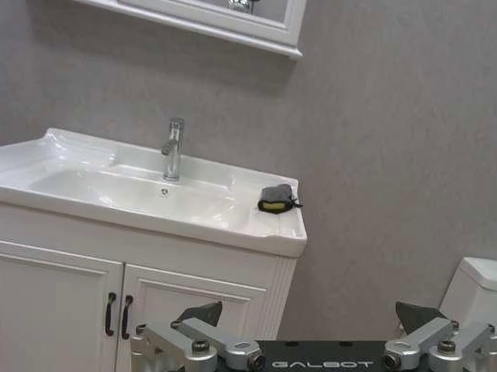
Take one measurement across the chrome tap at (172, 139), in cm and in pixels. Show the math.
Real span ≈ 19.3 cm
Endpoints: (169, 180), (174, 117)
Span in pixels = √((174 - 169)² + (180 - 117)²) = 63 px
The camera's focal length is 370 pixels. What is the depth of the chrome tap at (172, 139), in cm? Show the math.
Distance from the camera = focal length × real span / span in pixels = 370 × 19.3 / 63 = 113.3 cm
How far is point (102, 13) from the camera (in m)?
1.037
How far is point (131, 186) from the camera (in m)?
1.084
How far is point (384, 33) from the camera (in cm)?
109.5
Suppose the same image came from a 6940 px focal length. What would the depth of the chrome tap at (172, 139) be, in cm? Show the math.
Distance from the camera = focal length × real span / span in pixels = 6940 × 19.3 / 63 = 2126.1 cm
